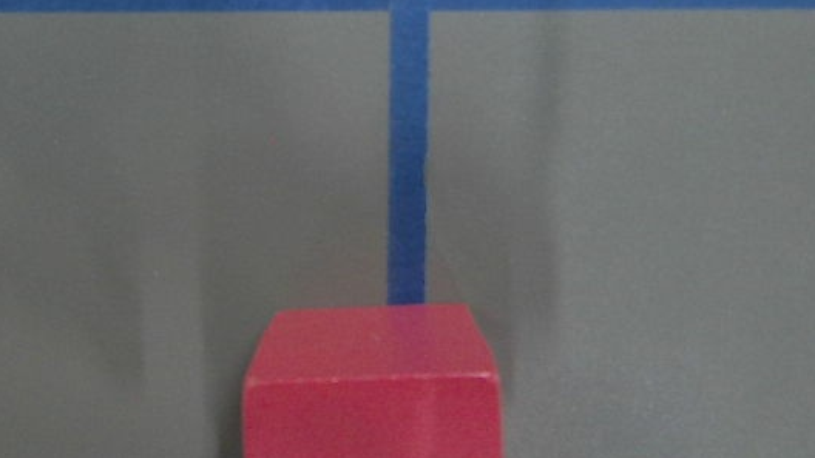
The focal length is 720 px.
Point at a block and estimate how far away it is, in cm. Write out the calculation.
Location: (366, 398)
Edge pixels: (244, 397), (500, 397)
Size in pixels = 500 - 244 = 256 px
True size ≈ 4.9 cm
Depth = focal length · true size / size in pixels = 720 · 4.9 / 256 = 13.8 cm
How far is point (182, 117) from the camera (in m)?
0.189
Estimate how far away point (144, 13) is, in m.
0.189
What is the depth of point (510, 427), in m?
0.187
